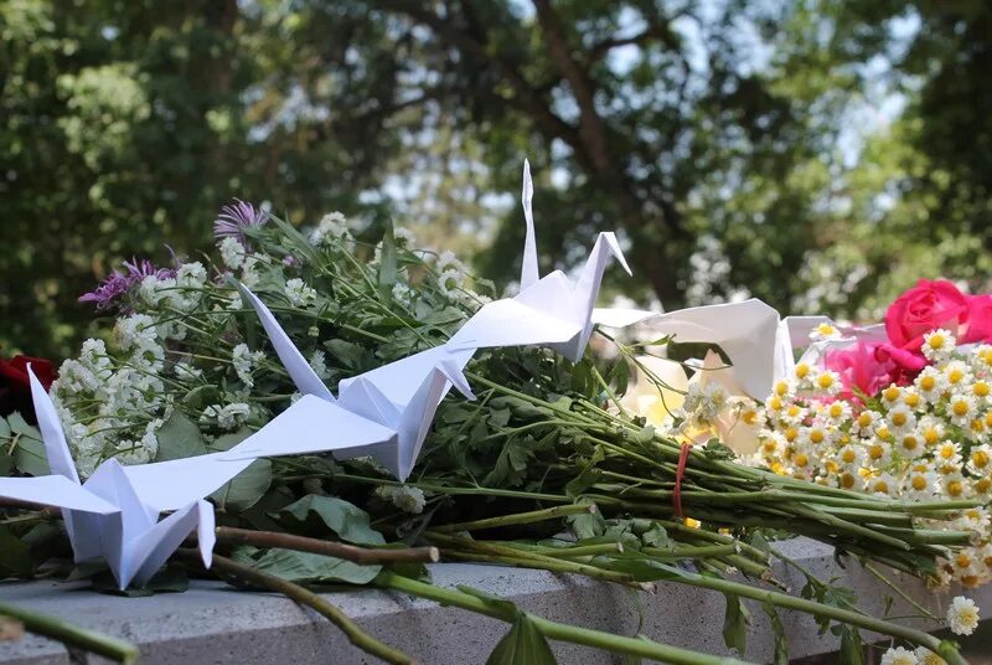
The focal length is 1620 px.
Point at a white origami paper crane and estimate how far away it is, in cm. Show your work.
Pixel: (363, 403)
Edge pixels: (225, 455), (473, 398)
Size in the image = √((473 − 225)² + (455 − 398)²) = 254 px
Physical size ≈ 16.3 cm
Depth = focal length × physical size / size in the image = 1620 × 16.3 / 254 = 104.0 cm
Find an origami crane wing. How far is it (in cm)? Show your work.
Pixel: (310, 432)
Edge pixels: (218, 454), (392, 429)
Size in the image = √((392 − 218)² + (454 − 429)²) = 176 px
Physical size ≈ 11.0 cm
Depth = focal length × physical size / size in the image = 1620 × 11.0 / 176 = 101.2 cm
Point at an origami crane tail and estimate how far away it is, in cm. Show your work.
Pixel: (530, 237)
Edge pixels: (525, 159), (528, 285)
Size in the image = √((528 − 525)² + (285 − 159)²) = 126 px
Physical size ≈ 9.5 cm
Depth = focal length × physical size / size in the image = 1620 × 9.5 / 126 = 122.1 cm
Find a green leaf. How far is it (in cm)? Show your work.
Pixel: (308, 566)
Edge pixels: (233, 556), (378, 573)
Size in the image = √((378 − 233)² + (573 − 556)²) = 146 px
Physical size ≈ 8.8 cm
Depth = focal length × physical size / size in the image = 1620 × 8.8 / 146 = 97.6 cm
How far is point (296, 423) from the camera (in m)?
1.026
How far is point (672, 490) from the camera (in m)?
1.160
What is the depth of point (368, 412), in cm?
105.2
